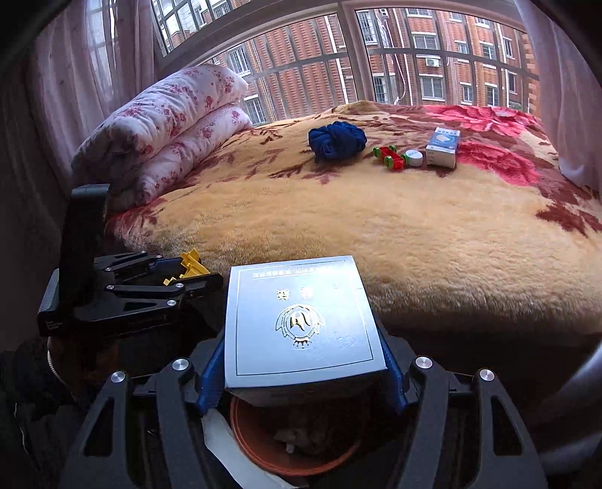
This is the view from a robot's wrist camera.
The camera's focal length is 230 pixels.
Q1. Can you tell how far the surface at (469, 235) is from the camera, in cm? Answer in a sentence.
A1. Along the camera's viewing axis, the surface at (469, 235) is 17.3 centimetres out.

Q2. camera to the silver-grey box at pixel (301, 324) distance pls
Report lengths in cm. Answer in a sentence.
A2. The z-distance from the camera to the silver-grey box at pixel (301, 324) is 9.7 centimetres.

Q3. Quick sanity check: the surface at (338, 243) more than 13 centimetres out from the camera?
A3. Yep

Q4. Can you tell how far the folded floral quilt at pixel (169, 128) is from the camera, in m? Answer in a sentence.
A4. Looking through the camera, the folded floral quilt at pixel (169, 128) is about 0.454 metres away.

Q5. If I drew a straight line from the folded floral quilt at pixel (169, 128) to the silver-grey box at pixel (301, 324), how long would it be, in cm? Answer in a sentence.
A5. In the real scene, the folded floral quilt at pixel (169, 128) and the silver-grey box at pixel (301, 324) are separated by 62.0 centimetres, point to point.

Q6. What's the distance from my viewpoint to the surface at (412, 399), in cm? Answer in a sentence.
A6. The camera sees the surface at (412, 399) at a depth of 6.0 centimetres.

